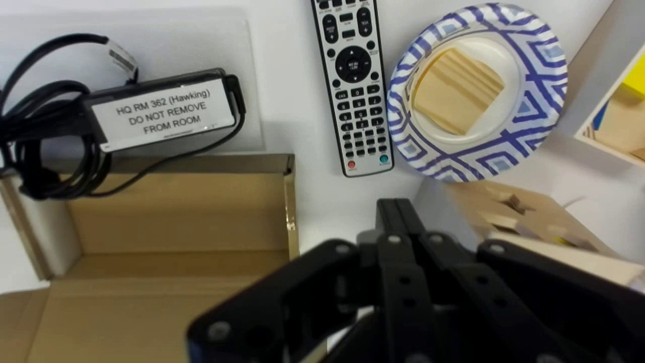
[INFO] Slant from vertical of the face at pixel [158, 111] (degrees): 79
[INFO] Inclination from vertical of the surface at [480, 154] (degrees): 41
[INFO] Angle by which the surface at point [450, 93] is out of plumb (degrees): 87
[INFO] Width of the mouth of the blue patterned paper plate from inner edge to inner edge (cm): 14
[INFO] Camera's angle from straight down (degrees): 27
